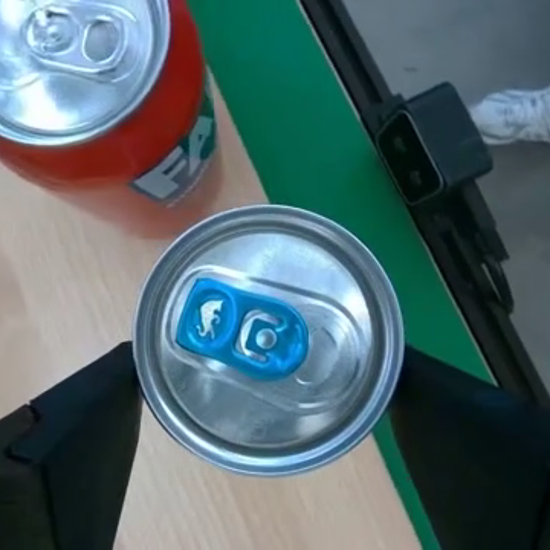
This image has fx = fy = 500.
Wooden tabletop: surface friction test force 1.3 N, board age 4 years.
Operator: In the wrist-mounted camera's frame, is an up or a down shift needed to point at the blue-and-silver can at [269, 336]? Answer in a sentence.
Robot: Move the hand up.
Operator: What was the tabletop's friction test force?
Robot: 1.3 N
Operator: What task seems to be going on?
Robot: Gripping a drink can
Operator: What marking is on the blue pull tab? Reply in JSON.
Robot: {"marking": "white animal figure"}
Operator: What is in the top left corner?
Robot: It is a red drink can with a silver top.
